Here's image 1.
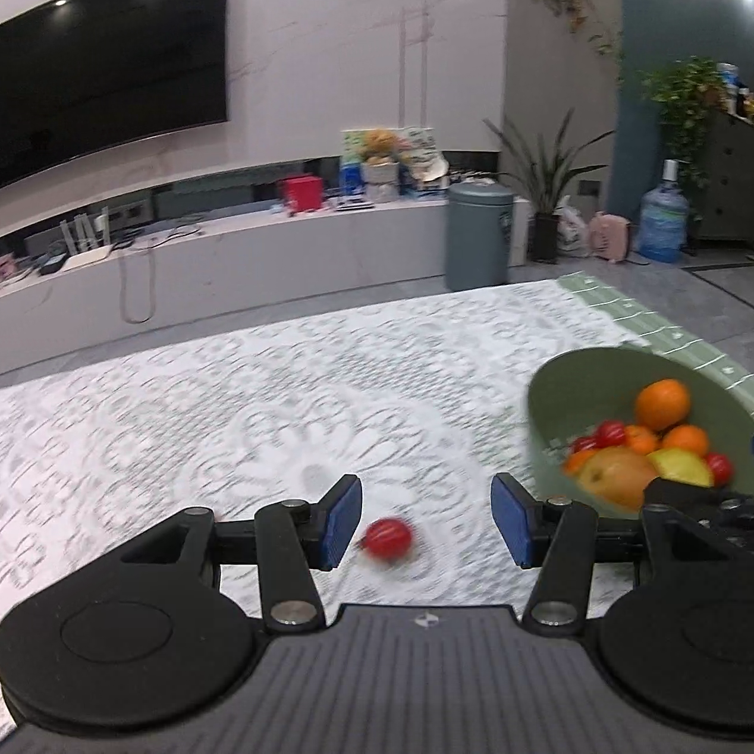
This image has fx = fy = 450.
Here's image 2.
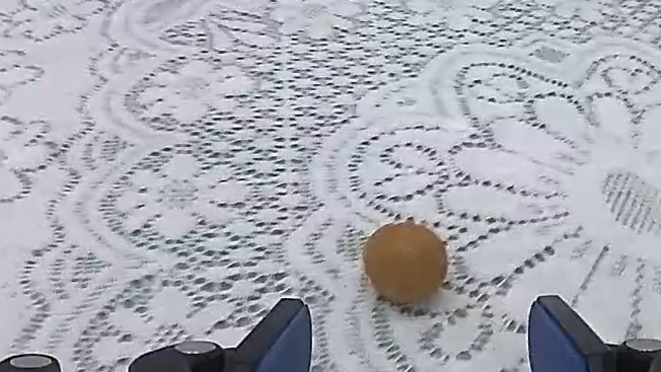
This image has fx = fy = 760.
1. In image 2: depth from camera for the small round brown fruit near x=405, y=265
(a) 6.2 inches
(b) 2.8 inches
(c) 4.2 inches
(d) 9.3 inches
d
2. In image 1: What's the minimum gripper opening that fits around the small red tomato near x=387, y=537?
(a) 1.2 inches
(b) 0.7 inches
a
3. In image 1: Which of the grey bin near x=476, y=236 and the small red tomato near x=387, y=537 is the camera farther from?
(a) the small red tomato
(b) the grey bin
b
